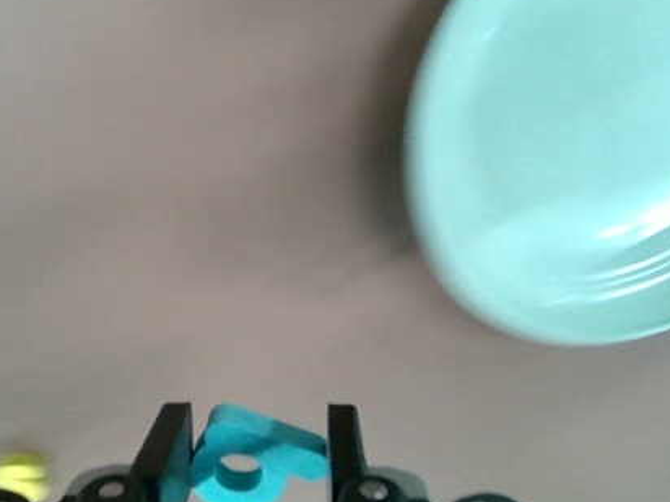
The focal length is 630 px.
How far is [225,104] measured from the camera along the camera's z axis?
0.751 ft

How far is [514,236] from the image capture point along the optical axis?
274mm

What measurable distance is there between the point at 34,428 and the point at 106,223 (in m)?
0.108

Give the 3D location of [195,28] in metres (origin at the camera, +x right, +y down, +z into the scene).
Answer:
(-0.049, -0.078, 0.214)

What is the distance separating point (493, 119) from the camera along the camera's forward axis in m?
0.249

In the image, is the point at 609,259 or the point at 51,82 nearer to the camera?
the point at 51,82

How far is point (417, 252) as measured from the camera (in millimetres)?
275

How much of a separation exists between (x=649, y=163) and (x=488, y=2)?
106 millimetres

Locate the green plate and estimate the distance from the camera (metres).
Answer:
(618, 95), 0.256 metres

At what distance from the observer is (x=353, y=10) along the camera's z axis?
0.222 meters

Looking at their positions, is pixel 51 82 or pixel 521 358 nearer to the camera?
pixel 51 82

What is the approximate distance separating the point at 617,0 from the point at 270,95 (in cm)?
13.6

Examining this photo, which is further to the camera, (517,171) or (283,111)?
(517,171)

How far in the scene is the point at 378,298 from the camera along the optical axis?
0.926ft

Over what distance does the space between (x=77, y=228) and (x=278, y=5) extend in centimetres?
11.5

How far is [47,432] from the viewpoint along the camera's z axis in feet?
0.926

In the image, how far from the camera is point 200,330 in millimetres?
272

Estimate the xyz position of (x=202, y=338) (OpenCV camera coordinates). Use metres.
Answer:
(-0.058, 0.038, 0.275)
